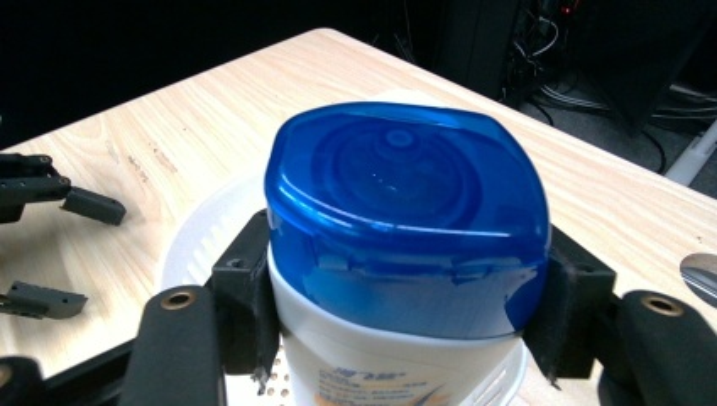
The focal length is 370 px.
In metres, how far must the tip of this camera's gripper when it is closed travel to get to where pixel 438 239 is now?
0.054

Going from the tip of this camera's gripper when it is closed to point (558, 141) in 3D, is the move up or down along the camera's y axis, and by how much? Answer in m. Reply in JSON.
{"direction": "up", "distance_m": 0.065}

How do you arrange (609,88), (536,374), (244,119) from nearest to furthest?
(536,374), (244,119), (609,88)

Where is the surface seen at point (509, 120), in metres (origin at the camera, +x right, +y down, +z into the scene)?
(0.155, -0.083, 0.375)

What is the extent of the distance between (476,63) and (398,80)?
3.074ft

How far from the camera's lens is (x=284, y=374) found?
0.215 metres

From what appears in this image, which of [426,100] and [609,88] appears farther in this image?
[609,88]

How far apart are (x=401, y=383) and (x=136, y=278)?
0.262m

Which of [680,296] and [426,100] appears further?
[426,100]

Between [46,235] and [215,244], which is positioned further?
[46,235]

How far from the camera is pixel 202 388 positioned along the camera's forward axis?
4.8 cm

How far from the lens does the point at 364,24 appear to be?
3.878 feet

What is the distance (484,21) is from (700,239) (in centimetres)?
106.1

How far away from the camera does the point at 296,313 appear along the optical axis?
0.238 ft

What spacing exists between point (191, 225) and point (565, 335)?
0.515ft

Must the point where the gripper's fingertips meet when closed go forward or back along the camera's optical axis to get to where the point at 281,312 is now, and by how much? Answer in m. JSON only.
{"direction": "back", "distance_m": 0.034}

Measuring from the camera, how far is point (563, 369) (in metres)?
0.074

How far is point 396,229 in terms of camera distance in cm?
5.8

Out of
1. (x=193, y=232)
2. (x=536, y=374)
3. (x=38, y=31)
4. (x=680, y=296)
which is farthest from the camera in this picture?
(x=38, y=31)

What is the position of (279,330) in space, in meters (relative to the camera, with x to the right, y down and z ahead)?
(-0.018, 0.030, 0.085)

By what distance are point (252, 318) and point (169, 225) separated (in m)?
0.268

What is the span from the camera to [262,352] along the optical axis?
0.075 meters

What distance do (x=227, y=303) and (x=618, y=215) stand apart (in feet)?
1.040

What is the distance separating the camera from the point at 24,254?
29.1cm

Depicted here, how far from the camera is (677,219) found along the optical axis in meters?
0.284

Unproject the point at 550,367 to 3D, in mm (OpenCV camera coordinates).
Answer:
(40, 34, 75)

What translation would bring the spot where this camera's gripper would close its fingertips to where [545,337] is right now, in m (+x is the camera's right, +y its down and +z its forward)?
(0.031, 0.022, -0.036)
